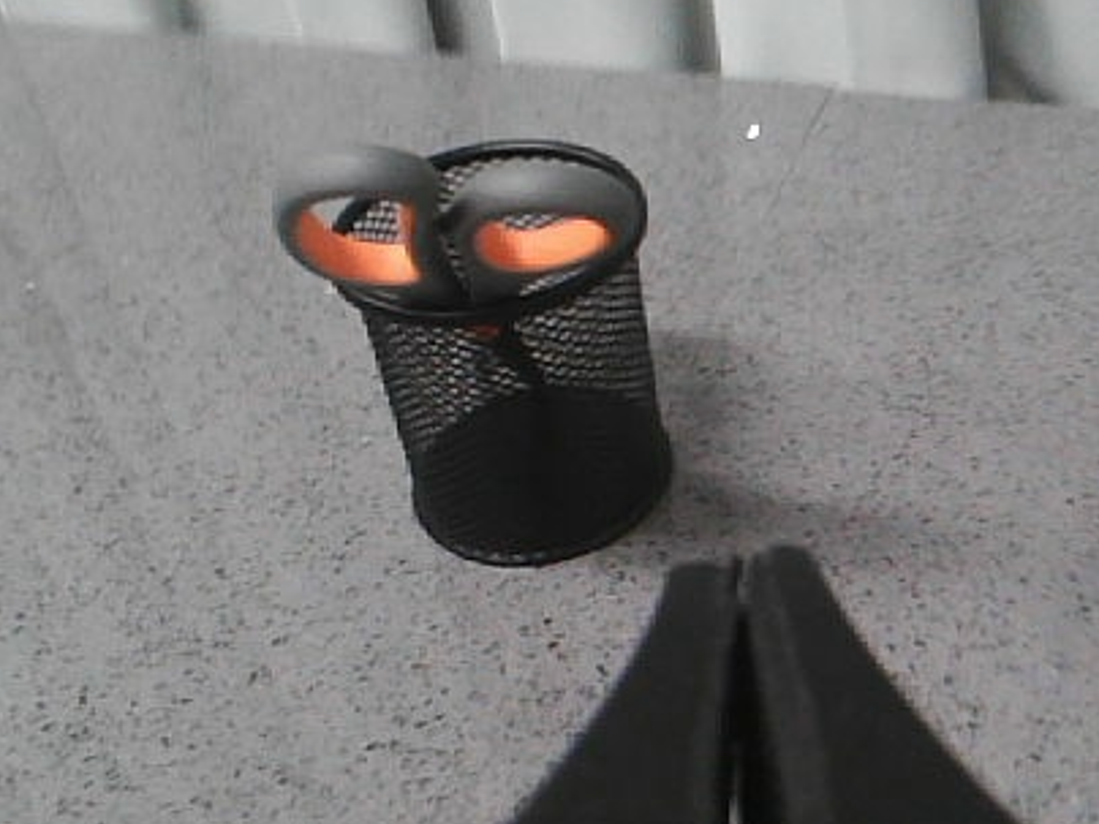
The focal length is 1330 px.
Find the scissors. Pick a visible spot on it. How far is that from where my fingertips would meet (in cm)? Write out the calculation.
Where the fingertips would meet: at (755, 654), depth ≈ 11.7 cm
Scissors: at (444, 251), depth ≈ 30.5 cm
Ahead = object depth − fingertip depth = 30.5 − 11.7 = 18.8 cm
Right of the fingertips ≈ -7.0 cm
Down from the fingertips ≈ -4.1 cm
Straight-line distance = √(ahead² + right² + down²) = √(18.8² + (-7.0)² + (-4.1)²) = 20.5 cm
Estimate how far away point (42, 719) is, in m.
0.359
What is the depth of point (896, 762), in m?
0.079
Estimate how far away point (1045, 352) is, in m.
0.459
